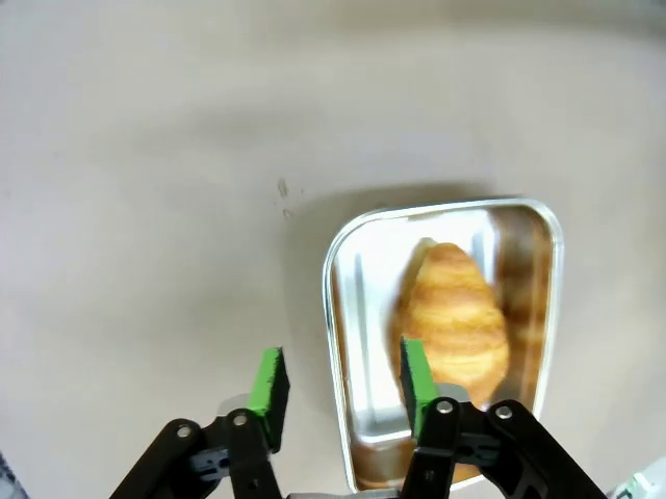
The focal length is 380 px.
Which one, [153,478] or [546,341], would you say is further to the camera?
[546,341]

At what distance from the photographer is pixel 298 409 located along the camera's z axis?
0.24m

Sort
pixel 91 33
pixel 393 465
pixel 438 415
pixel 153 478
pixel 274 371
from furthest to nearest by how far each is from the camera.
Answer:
pixel 393 465, pixel 91 33, pixel 274 371, pixel 438 415, pixel 153 478

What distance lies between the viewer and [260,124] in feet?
0.64

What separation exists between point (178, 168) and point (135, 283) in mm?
74

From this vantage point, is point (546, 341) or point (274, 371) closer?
point (274, 371)

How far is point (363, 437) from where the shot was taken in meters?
0.25

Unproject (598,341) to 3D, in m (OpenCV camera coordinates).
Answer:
(0.234, 0.076, 0.269)

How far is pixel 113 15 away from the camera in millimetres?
165

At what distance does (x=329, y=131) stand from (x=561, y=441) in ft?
1.16

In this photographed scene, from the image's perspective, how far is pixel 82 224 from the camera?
0.19 metres

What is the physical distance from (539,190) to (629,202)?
10.5 centimetres

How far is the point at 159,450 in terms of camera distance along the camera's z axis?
85 millimetres

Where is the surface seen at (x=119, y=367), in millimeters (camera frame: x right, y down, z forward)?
(-143, 75, 217)

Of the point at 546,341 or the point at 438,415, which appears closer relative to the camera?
the point at 438,415

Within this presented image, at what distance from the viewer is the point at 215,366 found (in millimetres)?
225

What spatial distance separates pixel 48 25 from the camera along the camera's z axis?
0.518 ft

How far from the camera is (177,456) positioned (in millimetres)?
84

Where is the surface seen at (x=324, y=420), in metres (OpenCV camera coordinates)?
(-0.006, 0.115, 0.245)

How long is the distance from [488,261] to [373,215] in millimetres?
93

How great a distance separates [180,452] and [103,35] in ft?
0.73

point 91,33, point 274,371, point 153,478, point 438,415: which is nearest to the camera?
point 153,478

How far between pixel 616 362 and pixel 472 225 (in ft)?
0.76
